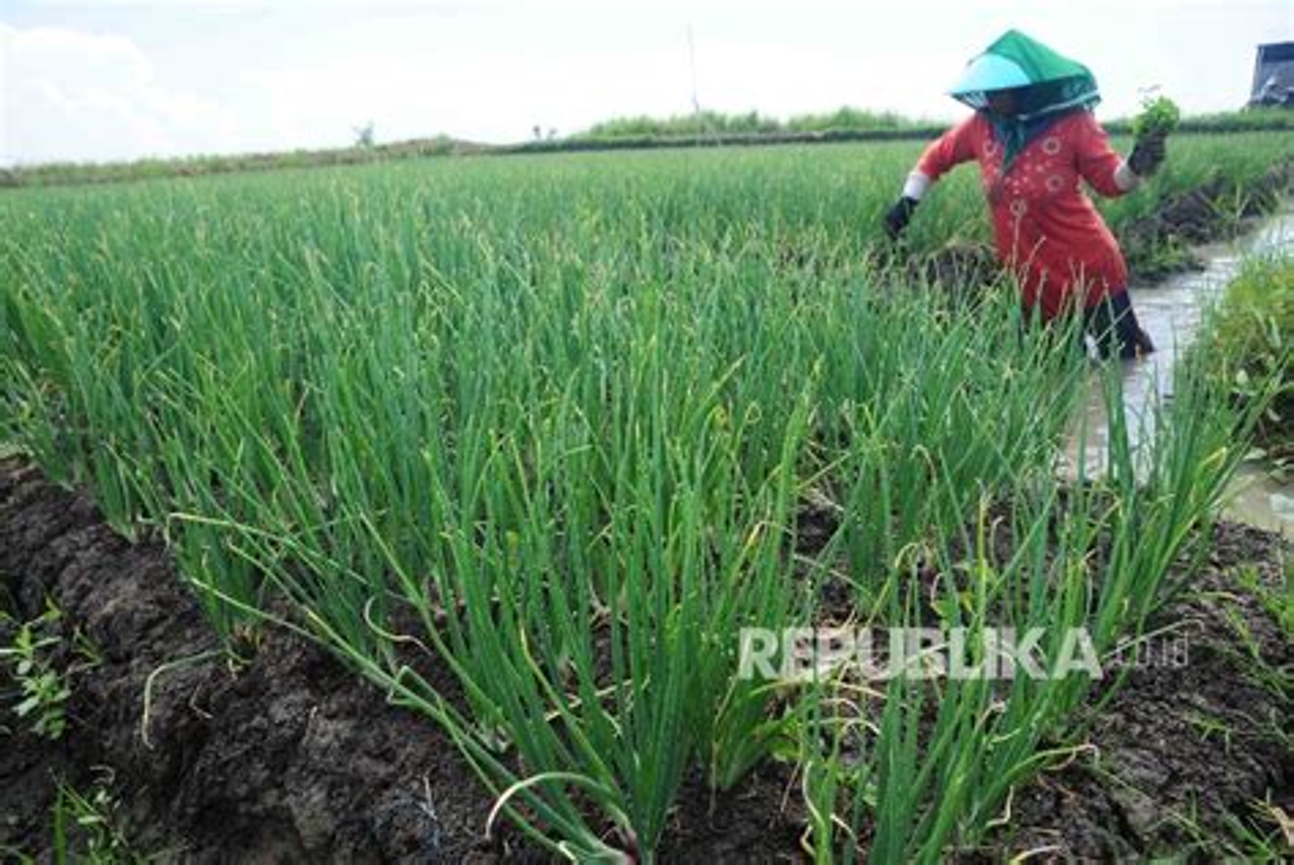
Where along the depth axis is the green wide-brim hat at (x=1027, y=75), counting from the camera?
4.07 metres

The farmer at (x=1044, y=184) — depth?
4.26 metres

As seen in the photo, which lies farther from the camera: the long-sleeved shirt at (x=1044, y=206) or the surface at (x=288, y=697)?
The long-sleeved shirt at (x=1044, y=206)

Between the surface at (x=69, y=495) and the surface at (x=760, y=440), which is at greater depth?
The surface at (x=69, y=495)

Distance of the surface at (x=1150, y=691) from the lens?
2.40 metres

What is the distance between the long-sleeved shirt at (x=1044, y=206) and the green wide-brim hat at (x=1027, y=75), measured point to point?
0.41 metres

